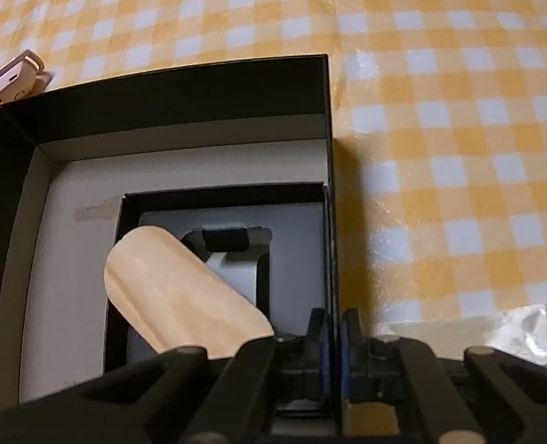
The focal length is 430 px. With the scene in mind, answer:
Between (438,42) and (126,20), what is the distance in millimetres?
242

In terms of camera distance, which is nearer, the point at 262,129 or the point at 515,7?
the point at 262,129

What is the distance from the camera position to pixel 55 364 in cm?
22.4

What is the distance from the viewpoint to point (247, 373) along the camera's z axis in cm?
8.2

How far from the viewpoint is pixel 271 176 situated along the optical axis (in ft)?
0.808

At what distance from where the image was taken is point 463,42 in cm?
26.7

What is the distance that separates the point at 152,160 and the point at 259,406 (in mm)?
216

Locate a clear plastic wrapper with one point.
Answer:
(515, 328)

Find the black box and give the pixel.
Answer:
(323, 132)

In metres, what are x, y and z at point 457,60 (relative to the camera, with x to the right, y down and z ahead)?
(0.121, -0.109, 0.262)

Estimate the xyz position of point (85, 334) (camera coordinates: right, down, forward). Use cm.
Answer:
(-10.8, 6.3, 22.9)

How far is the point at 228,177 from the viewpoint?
0.823 feet

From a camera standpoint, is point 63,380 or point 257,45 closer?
point 63,380

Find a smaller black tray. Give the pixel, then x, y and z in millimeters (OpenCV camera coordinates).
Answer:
(294, 215), at (9, -3, 197)

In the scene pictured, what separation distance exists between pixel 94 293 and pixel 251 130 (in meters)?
0.130

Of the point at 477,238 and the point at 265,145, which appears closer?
the point at 477,238

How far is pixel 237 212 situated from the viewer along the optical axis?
202 millimetres

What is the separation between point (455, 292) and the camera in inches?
8.41

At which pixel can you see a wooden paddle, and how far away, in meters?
[179,278], 0.160 meters

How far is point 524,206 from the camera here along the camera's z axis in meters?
0.224

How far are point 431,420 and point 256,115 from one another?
7.38 inches
